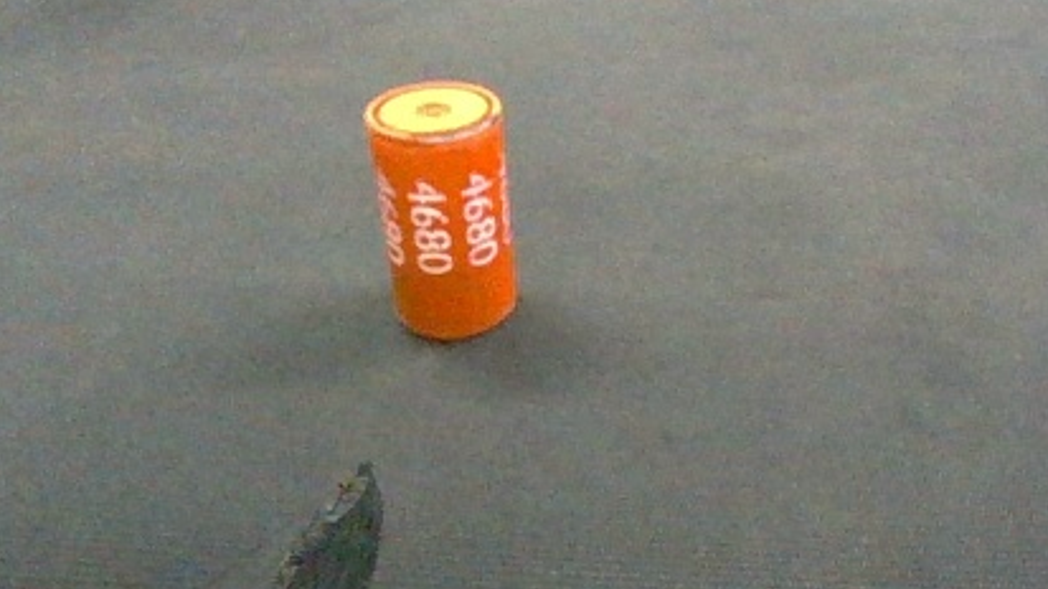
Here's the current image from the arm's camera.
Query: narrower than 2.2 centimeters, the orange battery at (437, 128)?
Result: No
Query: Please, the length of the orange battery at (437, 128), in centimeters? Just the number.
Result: 9.1
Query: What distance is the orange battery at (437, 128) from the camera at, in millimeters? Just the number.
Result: 331
